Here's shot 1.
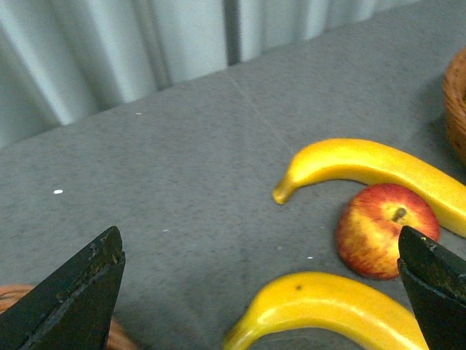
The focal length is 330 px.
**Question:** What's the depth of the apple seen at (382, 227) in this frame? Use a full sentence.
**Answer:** The apple seen at (382, 227) is at a depth of 23.7 centimetres.

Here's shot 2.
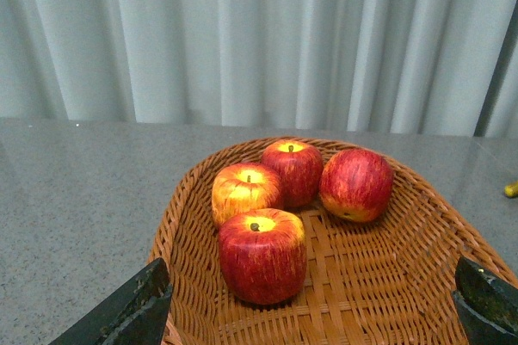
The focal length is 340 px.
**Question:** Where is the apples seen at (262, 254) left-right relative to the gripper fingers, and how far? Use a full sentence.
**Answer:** The horizontal offset in the image from the tool tip to the apples seen at (262, 254) is 1.7 centimetres to the left.

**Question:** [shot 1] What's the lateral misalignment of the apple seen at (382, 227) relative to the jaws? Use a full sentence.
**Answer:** The side offset from the fingertips to the apple seen at (382, 227) works out to 10.5 centimetres to the right.

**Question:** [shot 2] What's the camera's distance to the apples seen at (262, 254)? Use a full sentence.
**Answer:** Looking through the camera, the apples seen at (262, 254) is about 23.3 centimetres away.

